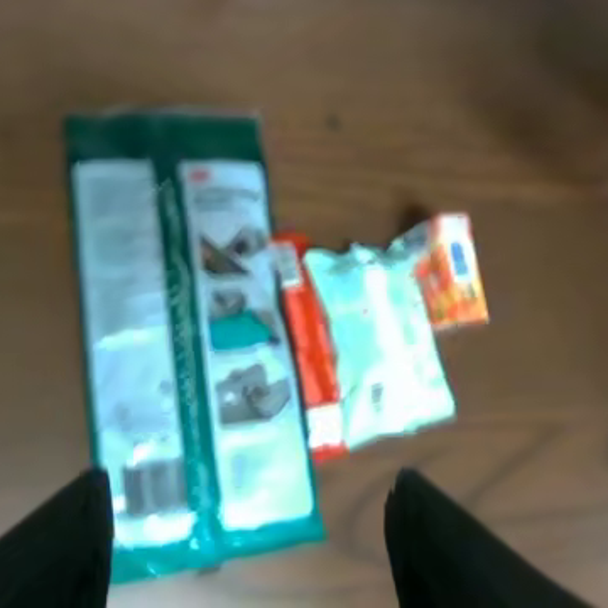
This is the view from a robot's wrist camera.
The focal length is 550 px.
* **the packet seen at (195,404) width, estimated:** 12.8 centimeters
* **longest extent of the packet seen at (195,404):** 30.2 centimeters
